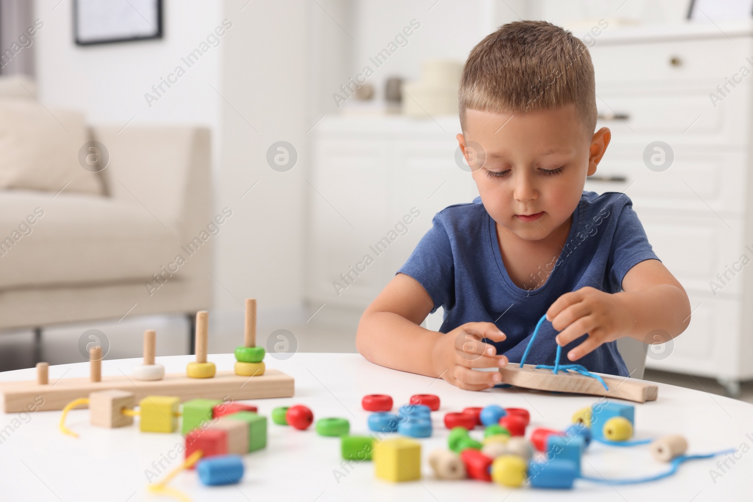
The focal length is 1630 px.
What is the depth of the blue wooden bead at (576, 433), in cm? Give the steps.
Endpoints: (568, 426), (589, 444)
Physical size ≈ 2.4 cm
Size in the image = √((589 − 568)² + (444 − 426)²) = 28 px
Depth = focal length × physical size / size in the image = 1630 × 2.4 / 28 = 139.7 cm
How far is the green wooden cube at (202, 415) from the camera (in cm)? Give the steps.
Endpoints: (181, 424), (220, 402)
Physical size ≈ 3.9 cm
Size in the image = √((220 − 181)² + (424 − 402)²) = 45 px
Depth = focal length × physical size / size in the image = 1630 × 3.9 / 45 = 141.3 cm
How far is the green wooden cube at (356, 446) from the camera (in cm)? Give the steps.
Endpoints: (341, 440), (376, 440)
Physical size ≈ 3.0 cm
Size in the image = 376 − 341 = 35 px
Depth = focal length × physical size / size in the image = 1630 × 3.0 / 35 = 139.7 cm
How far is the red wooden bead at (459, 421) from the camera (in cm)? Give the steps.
Endpoints: (443, 420), (476, 421)
Physical size ≈ 2.9 cm
Size in the image = √((476 − 443)² + (421 − 420)²) = 33 px
Depth = focal length × physical size / size in the image = 1630 × 2.9 / 33 = 143.2 cm
